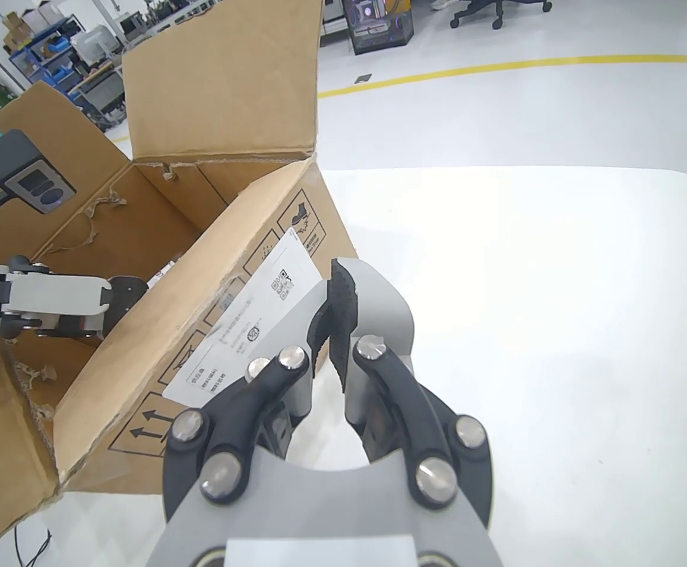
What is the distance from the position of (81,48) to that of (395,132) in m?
5.106

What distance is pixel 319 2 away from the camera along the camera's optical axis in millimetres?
172

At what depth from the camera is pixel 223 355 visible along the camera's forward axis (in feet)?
0.536

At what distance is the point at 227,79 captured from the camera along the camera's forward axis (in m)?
0.223

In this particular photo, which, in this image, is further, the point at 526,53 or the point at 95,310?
the point at 526,53

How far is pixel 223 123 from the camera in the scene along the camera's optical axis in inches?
9.29

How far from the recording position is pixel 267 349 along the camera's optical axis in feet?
0.297

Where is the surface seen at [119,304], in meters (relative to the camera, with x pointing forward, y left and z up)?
(0.240, 0.197, -0.019)

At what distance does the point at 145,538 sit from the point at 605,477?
38.0 centimetres

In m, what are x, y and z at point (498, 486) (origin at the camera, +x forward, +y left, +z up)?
(0.191, -0.107, -0.141)

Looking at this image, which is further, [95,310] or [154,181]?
[154,181]

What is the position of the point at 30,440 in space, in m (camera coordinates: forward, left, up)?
(0.127, 0.158, -0.080)

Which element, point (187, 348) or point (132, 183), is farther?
point (132, 183)

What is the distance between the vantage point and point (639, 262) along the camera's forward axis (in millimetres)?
235

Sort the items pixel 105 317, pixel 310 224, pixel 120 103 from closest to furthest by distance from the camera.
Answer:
pixel 310 224 < pixel 105 317 < pixel 120 103

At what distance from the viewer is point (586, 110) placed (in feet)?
3.959

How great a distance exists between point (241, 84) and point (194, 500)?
26.2cm

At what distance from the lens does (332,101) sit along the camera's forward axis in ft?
6.585

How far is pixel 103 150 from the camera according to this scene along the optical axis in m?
0.328

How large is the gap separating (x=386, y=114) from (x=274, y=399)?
1.932m

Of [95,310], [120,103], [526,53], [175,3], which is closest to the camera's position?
[95,310]

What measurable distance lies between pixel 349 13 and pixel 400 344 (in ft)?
9.740

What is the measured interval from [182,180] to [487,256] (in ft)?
1.109
